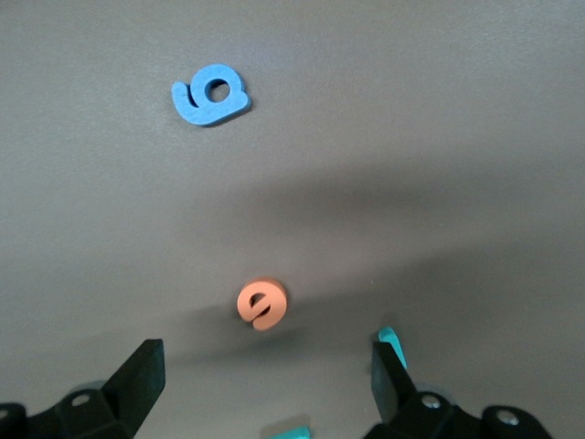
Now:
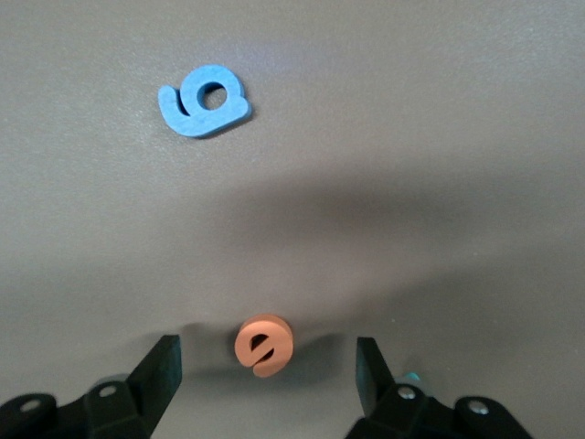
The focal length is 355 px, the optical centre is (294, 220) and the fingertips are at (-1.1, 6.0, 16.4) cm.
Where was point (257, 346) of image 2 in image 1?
[256, 303]
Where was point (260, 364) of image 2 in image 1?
[258, 319]
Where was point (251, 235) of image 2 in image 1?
[252, 212]
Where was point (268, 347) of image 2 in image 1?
[265, 304]
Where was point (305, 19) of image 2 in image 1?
[296, 24]
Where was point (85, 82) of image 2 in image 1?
[108, 79]
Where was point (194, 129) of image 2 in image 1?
[202, 118]
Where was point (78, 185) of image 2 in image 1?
[102, 166]
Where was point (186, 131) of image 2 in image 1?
[196, 120]
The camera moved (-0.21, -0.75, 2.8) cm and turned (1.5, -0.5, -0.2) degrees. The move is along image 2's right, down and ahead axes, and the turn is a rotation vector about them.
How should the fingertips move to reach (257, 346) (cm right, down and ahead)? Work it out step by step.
Match in image 1: (256, 303)
Lens distortion: small
With the camera's turn undone = (256, 303) rotated by (-1.5, 0.5, 0.2) degrees = (259, 313)
Disparity in y = 313 - 346 = -33 px
Pixels from centre = 313 - 220 = 93 px
Depth = (focal length * move down - pixels from centre * move ahead) / disparity = (355 * (-0.75) - 93 * 2.8) / (-33) = (-266.25 - 260.4) / (-33) = -526.65 / (-33) = 16.0 cm
Right of the camera = (x - centre x) * depth / focal length = (257 - 294) * 16.0 / 355 = -1.7 cm
Down from the camera = (y - centre y) * depth / focal length = (346 - 220) * 16.0 / 355 = 5.7 cm
Offset = (right, down, depth) - fingertips = (-1.7, 5.7, 16.0) - (-1.1, 6.0, 16.4) = (-0.6, -0.3, -0.4) cm
Would closing now pinch that exact spot? yes
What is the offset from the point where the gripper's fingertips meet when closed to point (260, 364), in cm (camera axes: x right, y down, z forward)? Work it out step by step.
Match in image 1: (258, 319)
Lens distortion: small
With the camera's turn undone = (258, 319) rotated by (-1.5, 0.5, 0.2) degrees = (260, 329)
Disparity in y = 329 - 364 = -35 px
Pixels from centre = 329 - 220 = 109 px
Depth = (focal length * move down - pixels from centre * move ahead) / disparity = (355 * (-0.75) - 109 * 2.8) / (-35) = (-266.25 - 305.2) / (-35) = -571.45 / (-35) = 16.3 cm
Right of the camera = (x - centre x) * depth / focal length = (260 - 294) * 16.3 / 355 = -1.6 cm
Down from the camera = (y - centre y) * depth / focal length = (364 - 220) * 16.3 / 355 = 6.6 cm
Offset = (right, down, depth) - fingertips = (-1.6, 6.6, 16.3) - (-1.1, 6.0, 16.4) = (-0.5, 0.6, -0.1) cm
Would closing now pinch that exact spot? yes
